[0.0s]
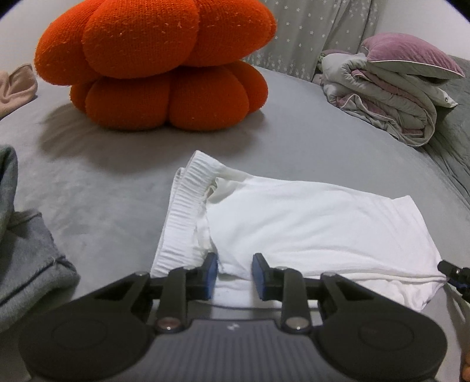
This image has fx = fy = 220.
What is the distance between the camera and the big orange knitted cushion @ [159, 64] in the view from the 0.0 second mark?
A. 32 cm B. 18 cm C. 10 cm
B
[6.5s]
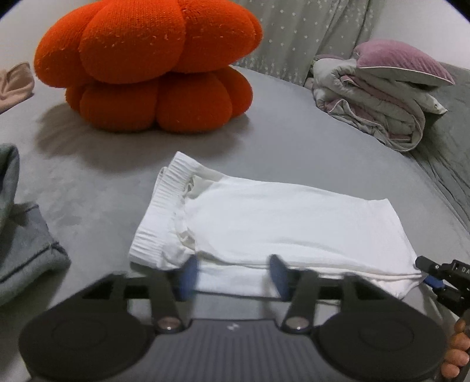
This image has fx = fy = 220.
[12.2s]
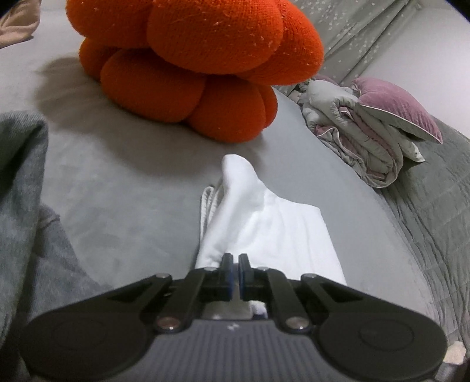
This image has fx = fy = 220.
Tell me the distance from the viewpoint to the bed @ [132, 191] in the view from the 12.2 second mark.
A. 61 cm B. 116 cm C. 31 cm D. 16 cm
D
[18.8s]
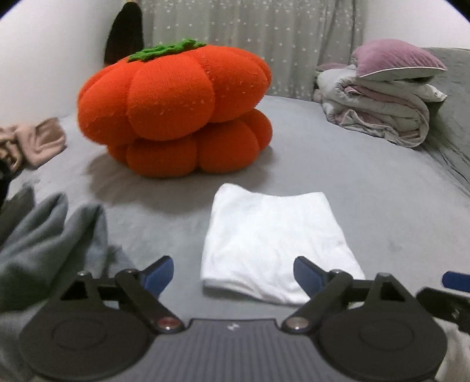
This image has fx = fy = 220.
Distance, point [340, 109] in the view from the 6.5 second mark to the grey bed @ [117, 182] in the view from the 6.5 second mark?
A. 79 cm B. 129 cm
A
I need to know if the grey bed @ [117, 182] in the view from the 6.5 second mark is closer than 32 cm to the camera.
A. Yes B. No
A
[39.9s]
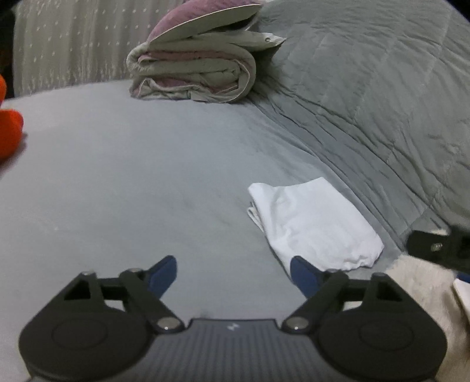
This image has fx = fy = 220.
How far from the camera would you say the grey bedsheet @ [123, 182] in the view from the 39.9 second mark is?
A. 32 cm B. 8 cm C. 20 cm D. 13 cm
A
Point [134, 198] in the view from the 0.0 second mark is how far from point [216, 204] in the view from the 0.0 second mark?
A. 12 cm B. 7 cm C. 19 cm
B
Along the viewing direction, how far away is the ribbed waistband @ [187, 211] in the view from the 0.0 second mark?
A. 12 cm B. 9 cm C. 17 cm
C
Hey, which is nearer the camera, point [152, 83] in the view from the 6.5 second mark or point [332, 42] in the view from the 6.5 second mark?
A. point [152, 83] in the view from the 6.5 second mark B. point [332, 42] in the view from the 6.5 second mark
A
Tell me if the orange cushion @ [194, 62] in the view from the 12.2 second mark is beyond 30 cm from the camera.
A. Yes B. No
B
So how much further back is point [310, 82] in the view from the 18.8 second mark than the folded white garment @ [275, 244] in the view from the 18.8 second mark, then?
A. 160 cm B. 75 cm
A
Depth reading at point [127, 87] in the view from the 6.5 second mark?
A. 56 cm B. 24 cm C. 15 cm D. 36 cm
B
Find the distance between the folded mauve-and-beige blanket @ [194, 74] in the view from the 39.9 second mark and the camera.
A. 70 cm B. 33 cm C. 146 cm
A
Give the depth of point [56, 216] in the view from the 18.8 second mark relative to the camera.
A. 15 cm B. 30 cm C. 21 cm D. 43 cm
A
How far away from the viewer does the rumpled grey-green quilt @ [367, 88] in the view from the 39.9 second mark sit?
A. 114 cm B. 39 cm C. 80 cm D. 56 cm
B
